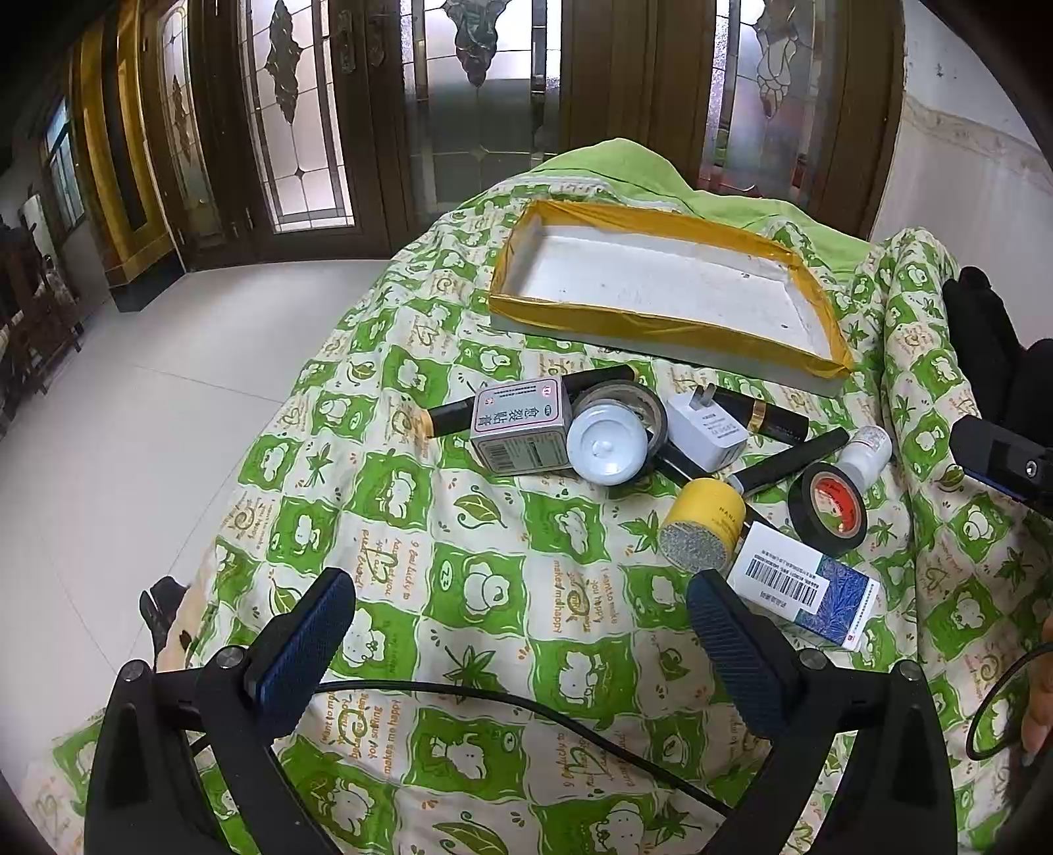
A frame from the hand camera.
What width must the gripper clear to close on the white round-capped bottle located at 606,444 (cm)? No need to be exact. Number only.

3

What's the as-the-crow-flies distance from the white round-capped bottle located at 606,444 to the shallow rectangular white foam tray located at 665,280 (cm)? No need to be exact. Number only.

27

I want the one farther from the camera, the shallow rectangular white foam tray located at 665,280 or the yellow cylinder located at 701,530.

shallow rectangular white foam tray

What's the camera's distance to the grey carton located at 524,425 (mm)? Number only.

186

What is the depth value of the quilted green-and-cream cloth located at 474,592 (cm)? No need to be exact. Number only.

17

